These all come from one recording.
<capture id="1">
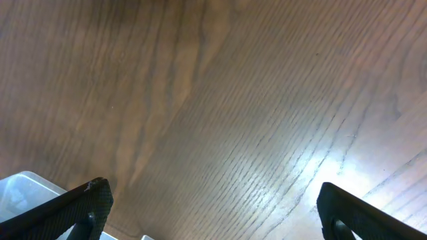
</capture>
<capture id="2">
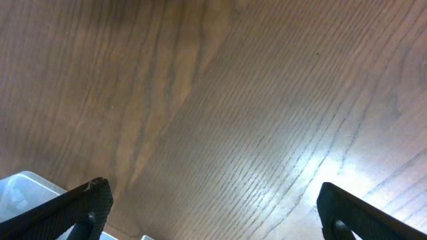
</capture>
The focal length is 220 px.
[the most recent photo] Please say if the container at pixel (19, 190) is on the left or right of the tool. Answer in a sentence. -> That's left.
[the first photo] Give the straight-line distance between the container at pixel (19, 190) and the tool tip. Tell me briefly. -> Around 29.4 centimeters to the container at pixel (19, 190).
